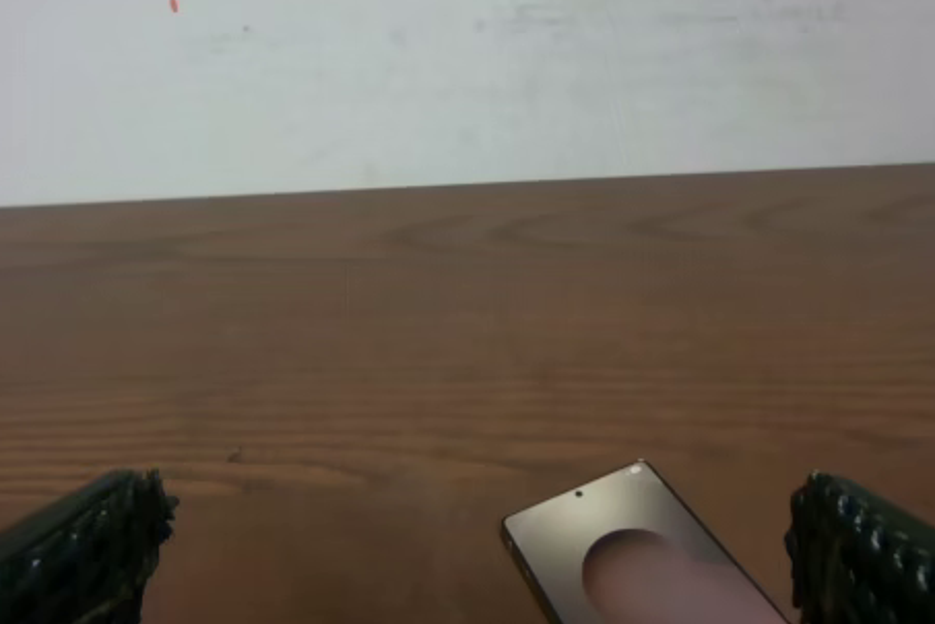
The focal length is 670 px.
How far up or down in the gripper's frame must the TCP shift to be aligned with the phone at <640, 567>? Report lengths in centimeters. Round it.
15 down

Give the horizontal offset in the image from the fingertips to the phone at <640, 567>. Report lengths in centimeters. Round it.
7 right

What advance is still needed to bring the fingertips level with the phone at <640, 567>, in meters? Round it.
0.12

